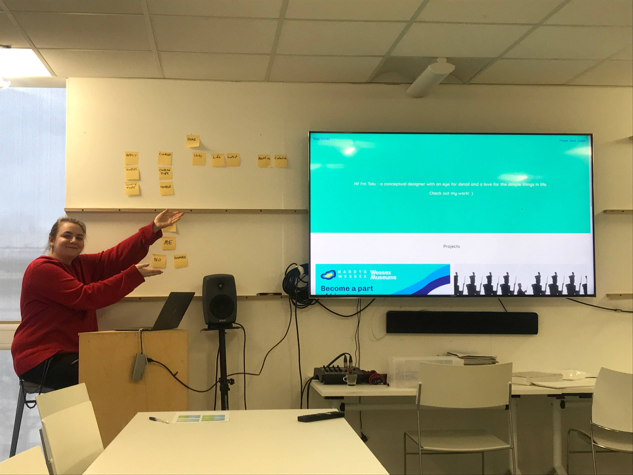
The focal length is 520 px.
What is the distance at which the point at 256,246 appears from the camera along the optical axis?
3666mm

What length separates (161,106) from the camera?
144 inches

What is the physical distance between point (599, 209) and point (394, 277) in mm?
1640

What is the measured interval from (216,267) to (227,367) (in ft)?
2.29

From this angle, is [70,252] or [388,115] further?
[388,115]

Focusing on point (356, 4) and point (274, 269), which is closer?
point (356, 4)

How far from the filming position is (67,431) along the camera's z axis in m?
1.93

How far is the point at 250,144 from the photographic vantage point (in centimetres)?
370

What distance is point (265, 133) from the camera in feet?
12.2

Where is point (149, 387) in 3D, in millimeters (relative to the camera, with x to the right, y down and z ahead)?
(-947, 852, 2967)

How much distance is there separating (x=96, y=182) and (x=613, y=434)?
3.67 meters

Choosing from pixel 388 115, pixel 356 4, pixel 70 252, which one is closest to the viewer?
pixel 356 4

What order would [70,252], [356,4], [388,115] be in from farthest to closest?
[388,115]
[70,252]
[356,4]

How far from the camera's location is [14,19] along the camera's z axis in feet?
9.18

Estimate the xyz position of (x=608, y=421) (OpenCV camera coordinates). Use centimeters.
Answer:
(160, 100, 286)

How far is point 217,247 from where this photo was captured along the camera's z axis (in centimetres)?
363

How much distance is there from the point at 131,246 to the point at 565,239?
2948 millimetres

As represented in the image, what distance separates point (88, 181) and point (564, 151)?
3320 mm

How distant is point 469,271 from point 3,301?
3.25 metres

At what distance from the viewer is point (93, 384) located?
290 cm

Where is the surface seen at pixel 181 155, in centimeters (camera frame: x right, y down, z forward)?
(-94, -58, 365)

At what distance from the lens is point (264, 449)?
1746 mm
